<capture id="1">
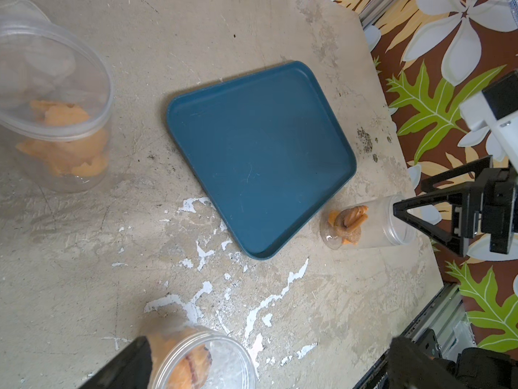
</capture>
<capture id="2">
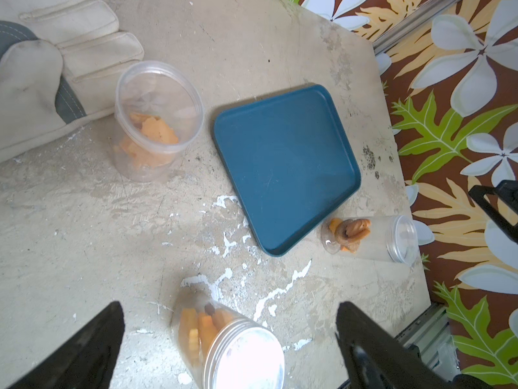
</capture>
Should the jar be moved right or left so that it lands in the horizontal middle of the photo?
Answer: Left.
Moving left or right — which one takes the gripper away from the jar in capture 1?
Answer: Right.
